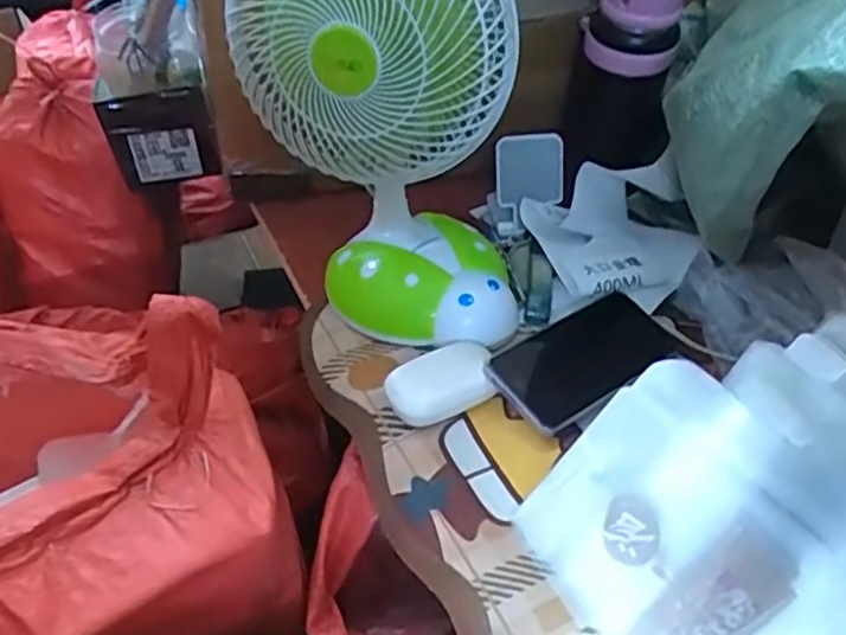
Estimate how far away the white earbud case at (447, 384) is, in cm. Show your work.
Edge pixels: (388, 400), (491, 355)
Actual size ≈ 8.8 cm
Apparent size = √((491 − 388)² + (400 − 355)²) = 112 px
Focal length ≈ 740 px
Distance from the camera = focal length × actual size ÷ apparent size = 740 × 8.8 ÷ 112 = 58.1 cm
